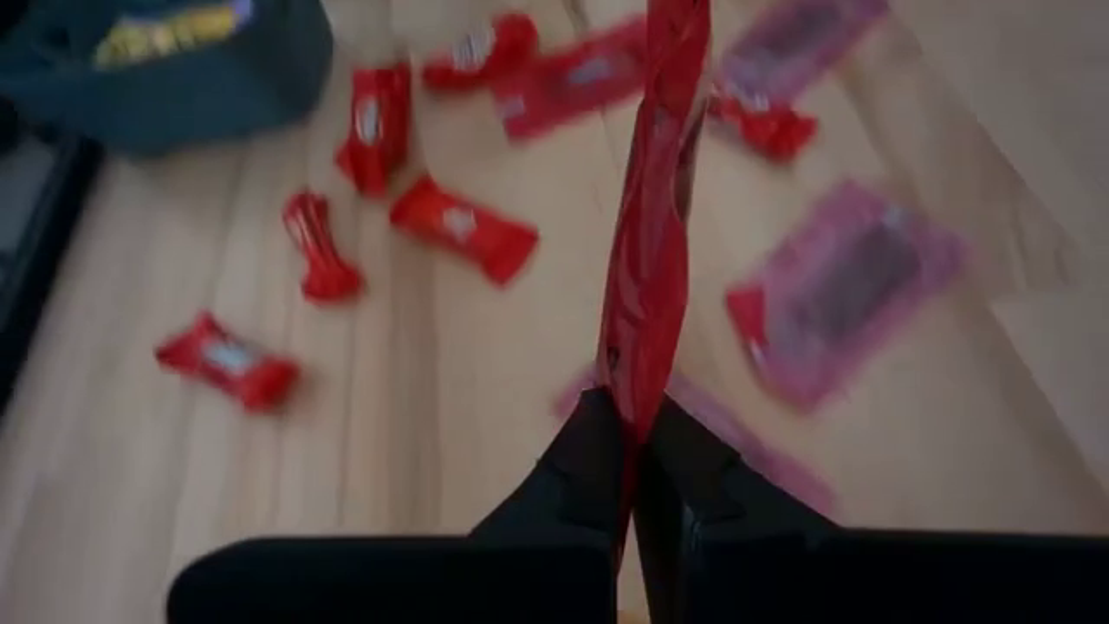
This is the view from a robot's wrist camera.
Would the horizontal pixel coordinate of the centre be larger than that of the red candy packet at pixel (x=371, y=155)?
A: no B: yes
B
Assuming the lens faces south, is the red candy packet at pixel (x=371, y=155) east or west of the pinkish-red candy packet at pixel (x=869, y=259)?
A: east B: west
A
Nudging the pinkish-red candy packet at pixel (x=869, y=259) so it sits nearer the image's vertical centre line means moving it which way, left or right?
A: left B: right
A
